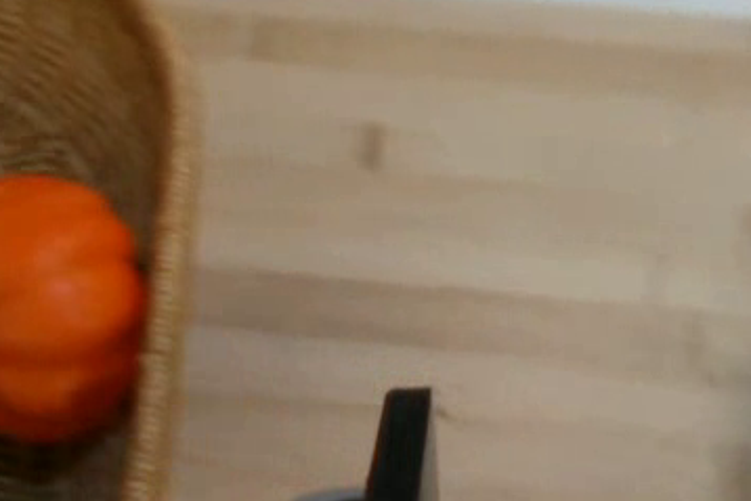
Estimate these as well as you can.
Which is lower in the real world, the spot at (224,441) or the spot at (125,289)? The spot at (224,441).
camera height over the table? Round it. 16 inches.
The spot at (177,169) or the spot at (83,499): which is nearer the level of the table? The spot at (83,499).
